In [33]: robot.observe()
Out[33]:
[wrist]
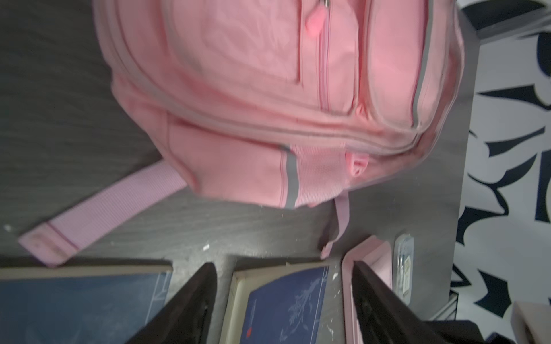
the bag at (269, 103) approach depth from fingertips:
0.08m.
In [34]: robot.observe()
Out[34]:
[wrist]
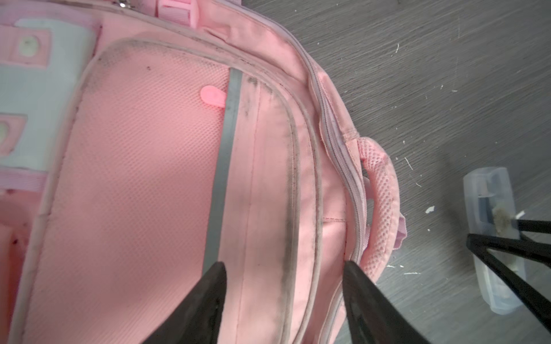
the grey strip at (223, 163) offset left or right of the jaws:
Left by 0.04m.
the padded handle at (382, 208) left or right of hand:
Right.
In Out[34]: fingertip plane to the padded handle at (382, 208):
0.07m.
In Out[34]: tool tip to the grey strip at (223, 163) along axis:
0.06m.
